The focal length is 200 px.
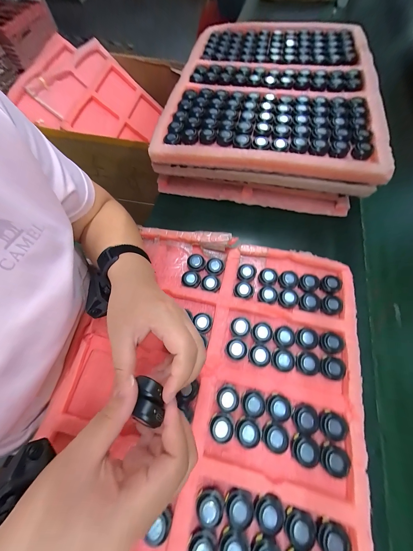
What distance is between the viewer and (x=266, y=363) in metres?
0.261

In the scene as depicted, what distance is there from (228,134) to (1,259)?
1.160 feet

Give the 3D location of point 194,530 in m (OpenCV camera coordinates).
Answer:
(-0.012, 0.264, 0.205)

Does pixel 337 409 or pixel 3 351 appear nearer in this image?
pixel 3 351

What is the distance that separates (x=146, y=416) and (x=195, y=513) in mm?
168

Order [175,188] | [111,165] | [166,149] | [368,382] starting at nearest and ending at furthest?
[368,382] → [166,149] → [175,188] → [111,165]

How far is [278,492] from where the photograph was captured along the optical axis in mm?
212

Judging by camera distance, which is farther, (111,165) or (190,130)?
(111,165)

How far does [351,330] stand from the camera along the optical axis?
27.4 cm

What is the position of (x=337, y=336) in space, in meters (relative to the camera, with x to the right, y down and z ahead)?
(0.179, 0.083, 0.271)

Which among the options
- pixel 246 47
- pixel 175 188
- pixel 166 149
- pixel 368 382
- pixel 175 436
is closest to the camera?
pixel 175 436

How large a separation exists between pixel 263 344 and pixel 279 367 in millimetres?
33

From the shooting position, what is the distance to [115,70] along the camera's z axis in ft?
2.462

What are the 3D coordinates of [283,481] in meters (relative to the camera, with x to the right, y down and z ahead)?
(0.085, 0.227, 0.217)

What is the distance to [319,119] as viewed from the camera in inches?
13.75

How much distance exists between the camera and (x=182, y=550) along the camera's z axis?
0.199 metres

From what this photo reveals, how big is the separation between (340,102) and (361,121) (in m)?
0.062

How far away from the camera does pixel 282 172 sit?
12.53 inches

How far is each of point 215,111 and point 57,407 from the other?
53.2 centimetres

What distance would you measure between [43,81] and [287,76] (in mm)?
728

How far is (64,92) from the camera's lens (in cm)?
71.5

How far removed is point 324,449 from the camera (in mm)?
224

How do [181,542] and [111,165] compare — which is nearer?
[181,542]
